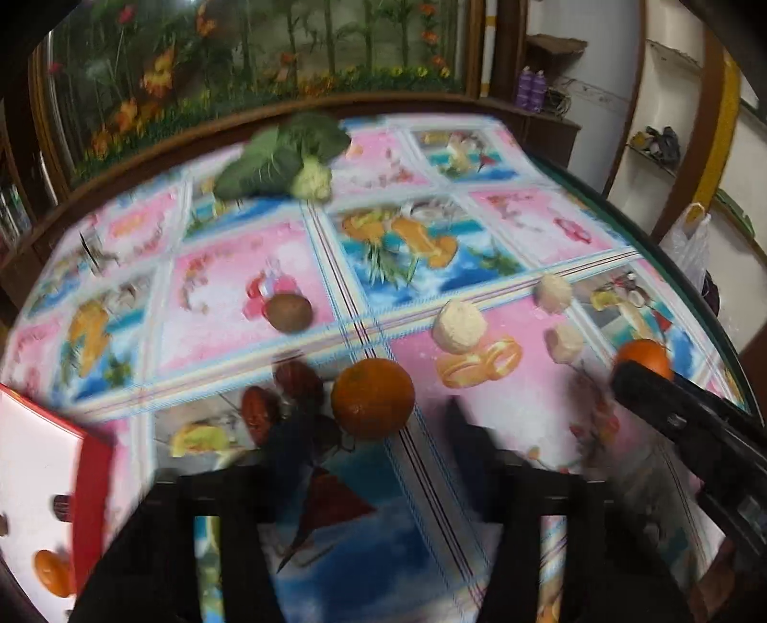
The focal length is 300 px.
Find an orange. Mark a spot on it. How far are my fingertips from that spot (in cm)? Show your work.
Where the fingertips would meet: at (379, 401), depth ≈ 13.1 cm
Orange: at (374, 394), depth ≈ 10.6 cm
Forward = object depth − fingertip depth = 10.6 − 13.1 = -2.5 cm
Right of the fingertips ≈ -0.2 cm
Down from the fingertips ≈ -0.9 cm
Distance = √(forward² + right² + down²) = √((-2.5)² + (-0.2)² + (-0.9)²) = 2.7 cm
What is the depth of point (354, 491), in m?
0.108
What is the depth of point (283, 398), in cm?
13.4
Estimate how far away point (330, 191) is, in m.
0.240
